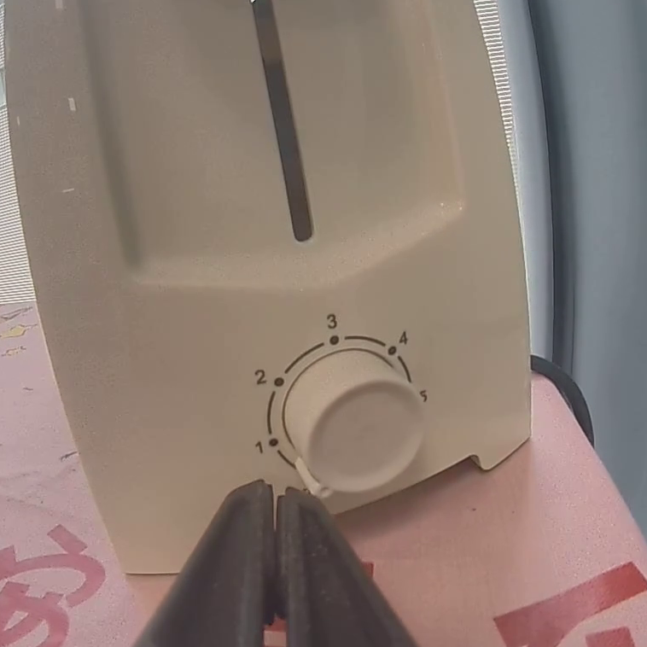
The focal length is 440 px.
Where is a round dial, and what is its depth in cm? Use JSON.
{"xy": [350, 408], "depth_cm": 8.7}
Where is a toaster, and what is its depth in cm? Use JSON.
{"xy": [265, 171], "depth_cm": 9.4}
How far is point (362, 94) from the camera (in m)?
0.097
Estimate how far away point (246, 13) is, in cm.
8.9
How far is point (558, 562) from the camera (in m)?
0.080
